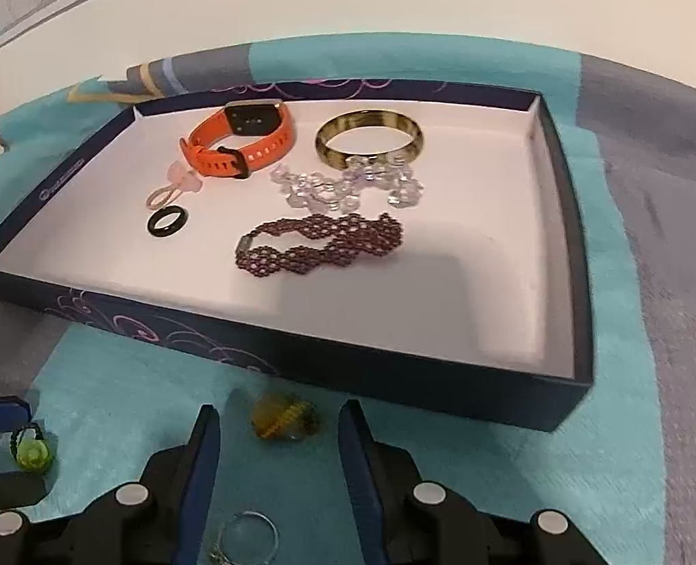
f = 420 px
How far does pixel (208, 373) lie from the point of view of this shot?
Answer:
145 mm.
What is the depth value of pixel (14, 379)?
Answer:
149 mm.
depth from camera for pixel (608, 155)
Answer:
211 mm.
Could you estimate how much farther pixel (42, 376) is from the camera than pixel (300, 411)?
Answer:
30 mm.
